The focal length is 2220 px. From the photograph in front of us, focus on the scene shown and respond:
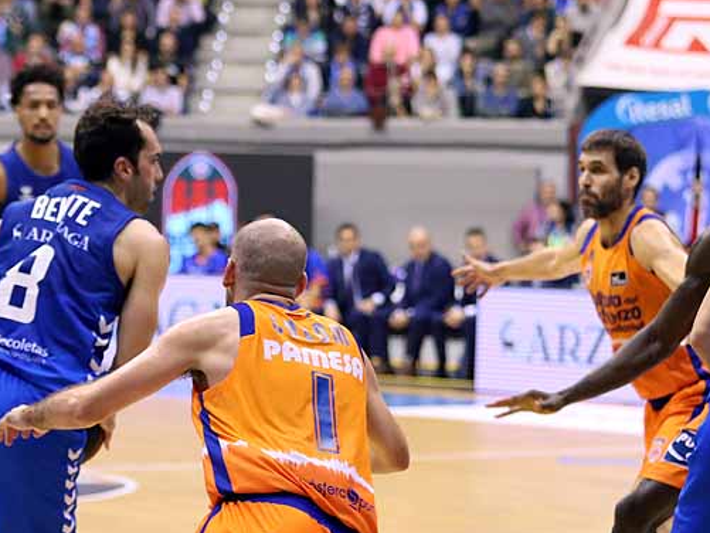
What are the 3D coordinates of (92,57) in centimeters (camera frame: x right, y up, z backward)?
(-323, 257, -2737)

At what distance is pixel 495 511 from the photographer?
42.5 ft

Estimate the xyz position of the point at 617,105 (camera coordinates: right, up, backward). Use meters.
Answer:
(2.78, 1.70, -23.85)

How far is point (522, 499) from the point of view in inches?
530

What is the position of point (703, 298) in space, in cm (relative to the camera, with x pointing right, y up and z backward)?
(101, -9, -652)

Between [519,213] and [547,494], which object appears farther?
[519,213]

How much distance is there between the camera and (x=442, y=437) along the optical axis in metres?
16.8

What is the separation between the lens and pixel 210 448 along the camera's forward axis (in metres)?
5.40

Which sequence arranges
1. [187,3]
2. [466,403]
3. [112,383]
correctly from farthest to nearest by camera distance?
[187,3]
[466,403]
[112,383]

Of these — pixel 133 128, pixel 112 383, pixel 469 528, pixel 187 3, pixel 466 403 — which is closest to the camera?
pixel 112 383

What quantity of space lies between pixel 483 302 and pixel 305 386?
15.0m

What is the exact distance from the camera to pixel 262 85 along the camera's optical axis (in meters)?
27.5

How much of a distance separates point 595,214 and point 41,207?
2120mm

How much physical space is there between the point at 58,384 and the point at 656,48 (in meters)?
18.0

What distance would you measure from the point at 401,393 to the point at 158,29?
8820mm

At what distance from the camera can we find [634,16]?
2450 centimetres

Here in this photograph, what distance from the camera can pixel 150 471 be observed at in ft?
47.4

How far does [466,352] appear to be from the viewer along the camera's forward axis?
2125cm

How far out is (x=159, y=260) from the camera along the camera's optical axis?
6.72 metres

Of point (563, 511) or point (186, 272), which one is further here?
point (186, 272)

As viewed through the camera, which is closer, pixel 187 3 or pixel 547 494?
pixel 547 494

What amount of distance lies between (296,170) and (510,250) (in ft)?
8.44

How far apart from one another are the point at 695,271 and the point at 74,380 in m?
1.95
